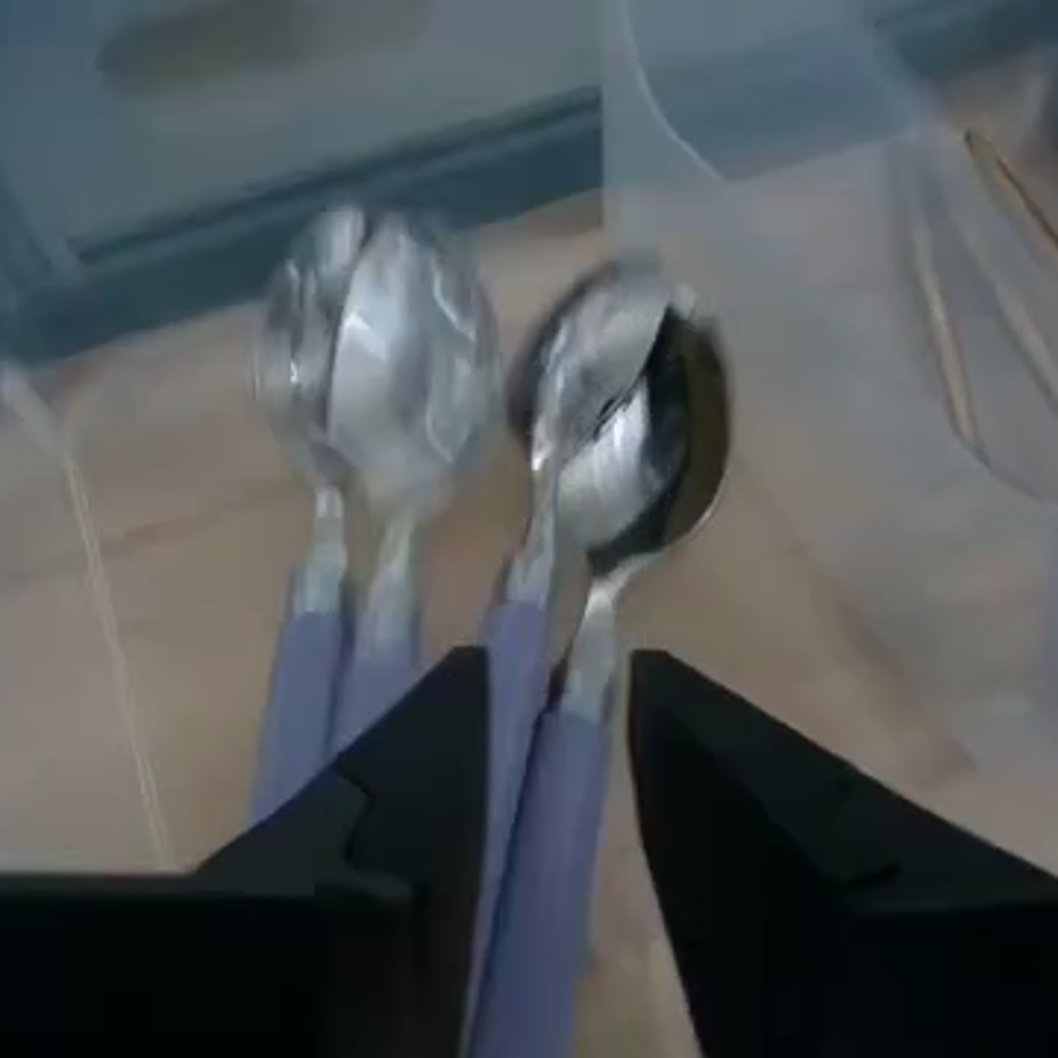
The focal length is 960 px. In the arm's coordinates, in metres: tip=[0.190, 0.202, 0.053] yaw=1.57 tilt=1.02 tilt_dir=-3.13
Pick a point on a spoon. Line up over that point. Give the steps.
Spoon: pixel (639, 483)
Going straight down, the gripper lands at: (557, 835)
Error right in the picture ≈ 0.015 m
Error up in the picture ≈ 0.055 m
Picture right, in the arm's axes = (cos(yaw), sin(yaw)) = (cos(1.57), sin(1.57)) = (0.001, 1.000)
Picture up, in the arm's axes = (-sin(yaw), cos(yaw)) = (-1.000, 0.001)
Move = error right × picture right + error up × picture up = 0.015 × (0.001, 1.000) + 0.055 × (-1.000, 0.001) = (-0.055, 0.015) m
Target = tip + move = (0.190, 0.202) + (-0.055, 0.015) = (0.135, 0.217) m
Distance to move = √((-0.055)² + 0.015²) = 0.057 m
Lined up already (within 0.02 m)? 0.057 ≥ 0.02, so no
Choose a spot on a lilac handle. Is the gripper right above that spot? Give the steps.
Lilac handle: pixel (527, 994)
Going straight down, the gripper lands at: (557, 835)
Error right in the picture ≈ -0.005 m
Error up in the picture ≈ -0.020 m
Picture right, in the arm's axes = (cos(yaw), sin(yaw)) = (cos(1.57), sin(1.57)) = (0.001, 1.000)
Picture up, in the arm's axes = (-sin(yaw), cos(yaw)) = (-1.000, 0.001)
Move = error right × picture right + error up × picture up = -0.005 × (0.001, 1.000) + (-0.020) × (-1.000, 0.001) = (0.020, -0.005) m
Target = tip + move = (0.190, 0.202) + (0.020, -0.005) = (0.210, 0.197) m
Distance to move = √(0.020² + (-0.005)²) = 0.021 m
Lined up (within 0.02 m)? 0.021 ≥ 0.02, so no
